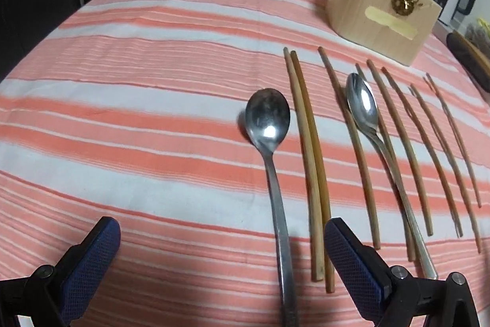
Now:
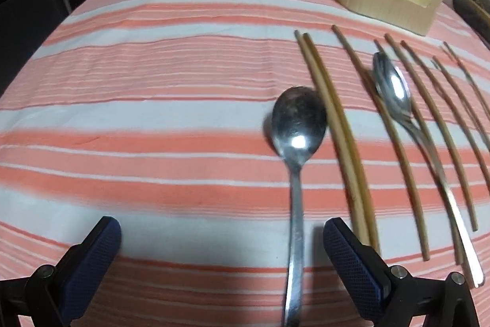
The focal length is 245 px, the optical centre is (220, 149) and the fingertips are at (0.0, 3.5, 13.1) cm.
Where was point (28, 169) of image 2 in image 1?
[38, 130]
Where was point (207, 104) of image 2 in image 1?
[200, 97]
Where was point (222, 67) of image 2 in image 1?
[216, 70]
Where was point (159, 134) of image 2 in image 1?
[157, 116]
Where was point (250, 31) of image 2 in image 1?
[245, 43]
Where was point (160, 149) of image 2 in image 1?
[157, 127]
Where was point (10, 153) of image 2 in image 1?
[21, 116]
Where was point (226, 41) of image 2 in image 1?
[222, 49]
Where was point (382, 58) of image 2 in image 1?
[356, 78]
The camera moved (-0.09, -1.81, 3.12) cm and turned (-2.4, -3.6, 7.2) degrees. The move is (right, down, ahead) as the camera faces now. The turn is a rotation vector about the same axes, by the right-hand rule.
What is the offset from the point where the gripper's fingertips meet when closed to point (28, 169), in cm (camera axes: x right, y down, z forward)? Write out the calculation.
Same point in image 1: (38, 130)
Lens distortion: too large to triangulate
Depth ≈ 13.7 cm
Right of the camera ≈ -14.0 cm
Down from the camera ≈ 1.4 cm
Offset = (right, down, depth) − fingertips = (-14.0, 1.4, 13.7) − (0.0, 3.5, 13.1) = (-14.0, -2.1, 0.6) cm
Between the fingers? no
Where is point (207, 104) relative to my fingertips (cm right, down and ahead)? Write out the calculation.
Same point in image 1: (200, 97)
Lens distortion: small
Corrected for the turn = (200, 97) rotated by (2.4, 3.6, -7.2) degrees = (208, 88)
Parallax in y = 88 − 104 = -16 px
Pixels from centre = 88 − 149 = -61 px
Depth = (focal length × move down − pixels from centre × move ahead) / parallax = (245 × (-1.81) − (-61) × 3.12) / (-16) = (-443.45 − (-190.32)) / (-16) = -253.13 / (-16) = 15.8 cm
Right of the camera = (x − centre x) × depth / focal length = (207 − 220) × 15.8 / 245 = -0.8 cm
Down from the camera = (y − centre y) × depth / focal length = (104 − 149) × 15.8 / 245 = -2.9 cm
Offset = (right, down, depth) − fingertips = (-0.8, -2.9, 15.8) − (0.0, 3.5, 13.1) = (-0.8, -6.4, 2.7) cm
Between the fingers? no
